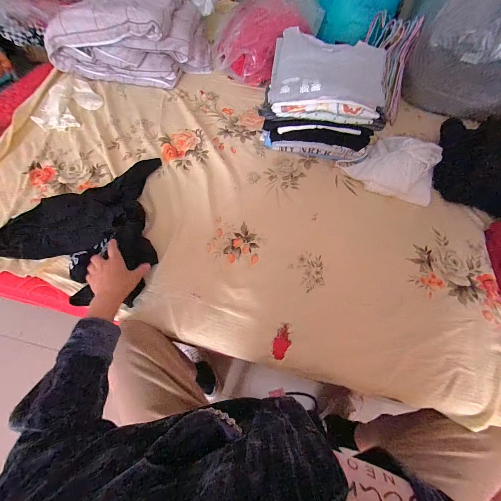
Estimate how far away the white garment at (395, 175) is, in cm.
68.1
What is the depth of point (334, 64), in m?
0.598
